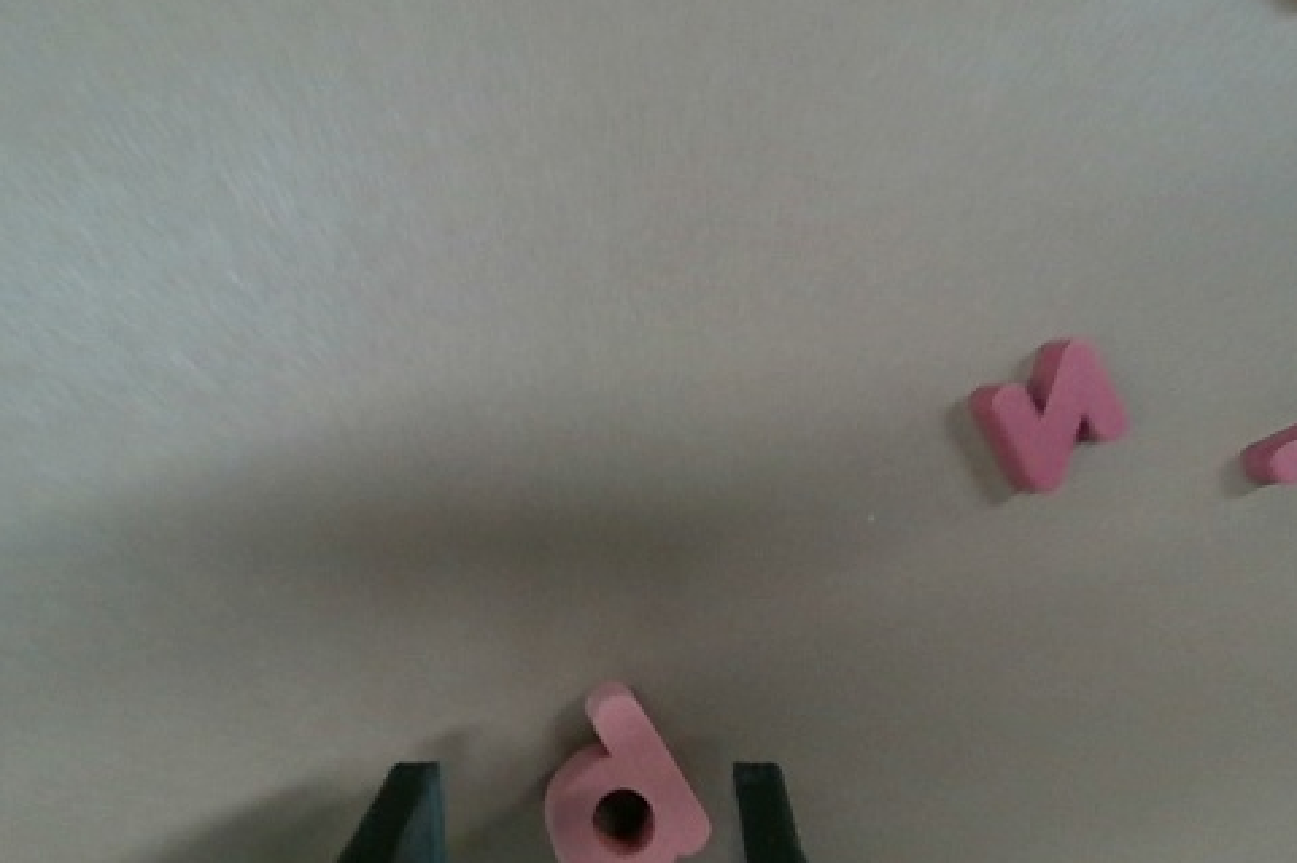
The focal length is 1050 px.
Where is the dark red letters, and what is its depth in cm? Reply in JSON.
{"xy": [1047, 413], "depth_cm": 19.5}
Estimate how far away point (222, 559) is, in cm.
16.6
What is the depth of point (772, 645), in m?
0.192
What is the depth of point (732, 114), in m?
0.186
